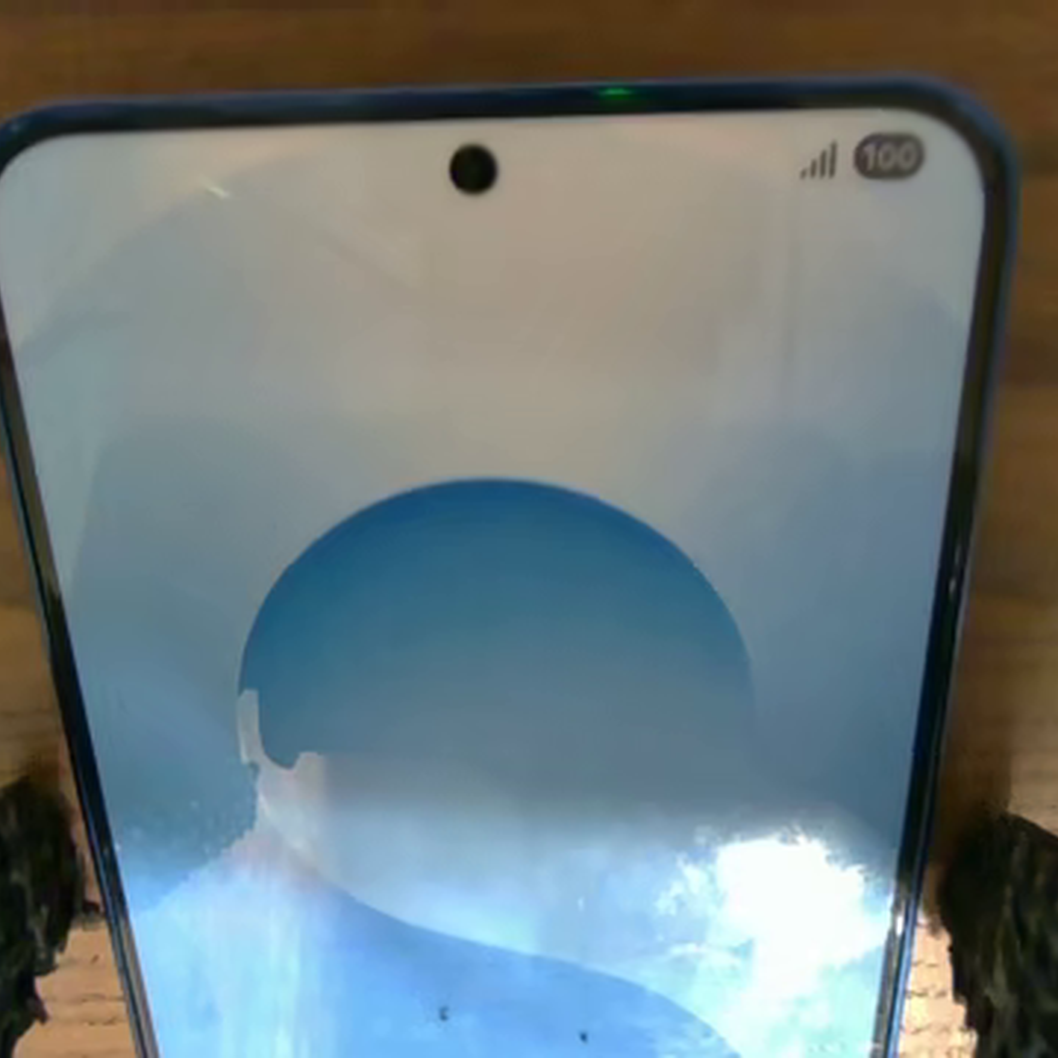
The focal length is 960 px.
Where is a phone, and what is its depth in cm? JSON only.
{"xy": [495, 368], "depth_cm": 7.5}
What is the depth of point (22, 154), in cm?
7.4
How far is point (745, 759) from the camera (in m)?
0.087
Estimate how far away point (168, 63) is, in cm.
7.2
